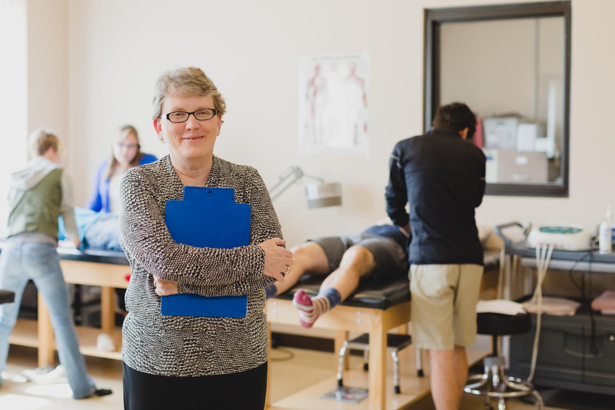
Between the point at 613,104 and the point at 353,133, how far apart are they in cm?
143

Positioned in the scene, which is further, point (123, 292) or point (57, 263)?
point (123, 292)

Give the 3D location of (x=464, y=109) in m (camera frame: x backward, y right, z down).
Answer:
(-2.90, 0.66, -0.40)

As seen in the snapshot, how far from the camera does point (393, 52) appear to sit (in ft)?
13.1

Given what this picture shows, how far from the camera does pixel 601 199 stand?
3.60 meters

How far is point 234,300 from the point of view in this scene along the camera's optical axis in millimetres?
1401

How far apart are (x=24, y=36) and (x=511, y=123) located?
3176mm

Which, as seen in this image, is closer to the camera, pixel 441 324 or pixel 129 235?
pixel 129 235

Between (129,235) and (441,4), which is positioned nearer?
(129,235)

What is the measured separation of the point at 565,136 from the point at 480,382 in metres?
1.38

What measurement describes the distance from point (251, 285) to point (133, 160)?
2.68 metres

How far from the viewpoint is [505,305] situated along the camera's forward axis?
3105 millimetres

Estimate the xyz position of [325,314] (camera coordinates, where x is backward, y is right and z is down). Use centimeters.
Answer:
(-287, 8, 46)

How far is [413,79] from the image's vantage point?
396cm

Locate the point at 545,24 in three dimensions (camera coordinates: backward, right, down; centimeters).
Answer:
(-384, 132, -100)

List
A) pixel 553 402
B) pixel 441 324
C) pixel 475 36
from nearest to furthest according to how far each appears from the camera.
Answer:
pixel 441 324
pixel 553 402
pixel 475 36

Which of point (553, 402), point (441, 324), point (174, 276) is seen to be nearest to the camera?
point (174, 276)

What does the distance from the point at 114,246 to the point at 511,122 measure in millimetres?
2314

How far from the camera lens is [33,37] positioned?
4621 mm

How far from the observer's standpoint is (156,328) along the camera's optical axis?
4.55 ft

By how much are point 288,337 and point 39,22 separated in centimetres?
270

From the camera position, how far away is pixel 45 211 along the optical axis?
323 cm

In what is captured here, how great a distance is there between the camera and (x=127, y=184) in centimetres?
140
